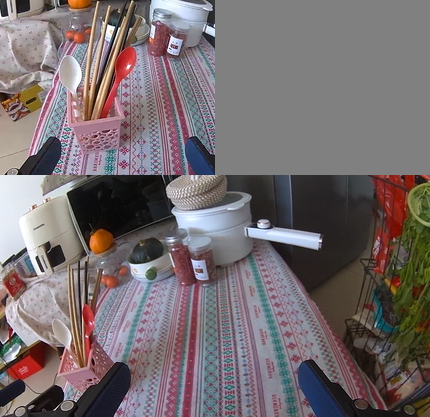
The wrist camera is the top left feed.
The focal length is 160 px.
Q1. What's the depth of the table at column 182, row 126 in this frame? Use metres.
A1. It's about 0.309 m away.

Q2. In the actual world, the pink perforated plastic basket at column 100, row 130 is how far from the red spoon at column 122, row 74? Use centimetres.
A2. Straight line: 8.9 cm.

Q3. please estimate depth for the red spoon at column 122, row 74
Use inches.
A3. 9.2 in or so.

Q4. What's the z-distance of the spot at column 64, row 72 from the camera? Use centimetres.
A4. 24.1 cm from the camera.

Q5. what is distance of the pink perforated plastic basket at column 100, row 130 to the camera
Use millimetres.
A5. I'd say 229 mm.

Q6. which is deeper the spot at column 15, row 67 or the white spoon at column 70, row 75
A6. I'd go with the spot at column 15, row 67.

